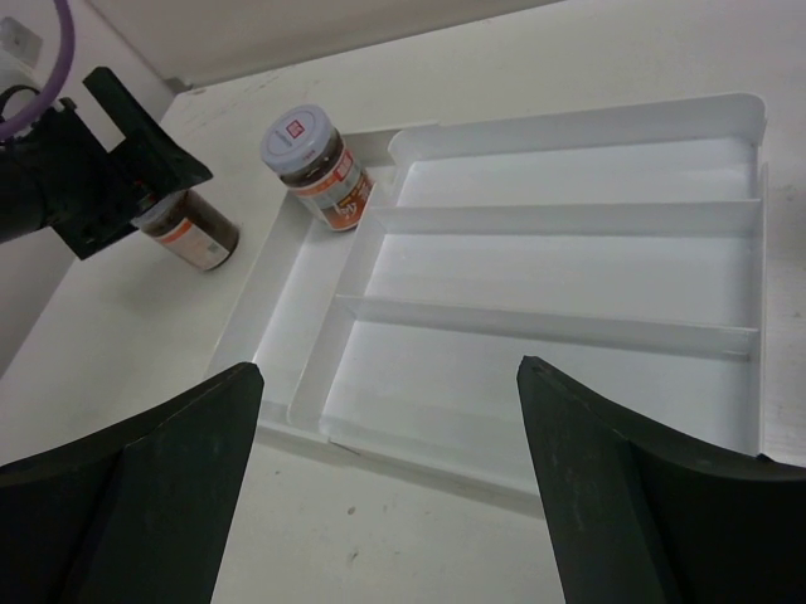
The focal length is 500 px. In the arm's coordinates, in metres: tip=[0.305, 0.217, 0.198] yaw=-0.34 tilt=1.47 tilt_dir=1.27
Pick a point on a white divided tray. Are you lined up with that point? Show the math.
White divided tray: at (588, 242)
Spot straight below the gripper: (529, 493)
Gap right in the picture ≈ 0.067 m
Gap up in the picture ≈ 0.156 m
Picture right, in the arm's axes = (cos(yaw), sin(yaw)) = (cos(-0.34), sin(-0.34)) = (0.943, -0.333)
Picture up, in the arm's axes = (-sin(yaw), cos(yaw)) = (0.333, 0.943)
Move = gap right · picture right + gap up · picture up = 0.067 · (0.943, -0.333) + 0.156 · (0.333, 0.943) = (0.115, 0.125) m
Goal = tip + move = (0.305, 0.217) + (0.115, 0.125) = (0.420, 0.342) m
Length of the move = √(0.115² + 0.125²) = 0.170 m
Lined up (within 0.02 m)? 0.170 ≥ 0.02, so no
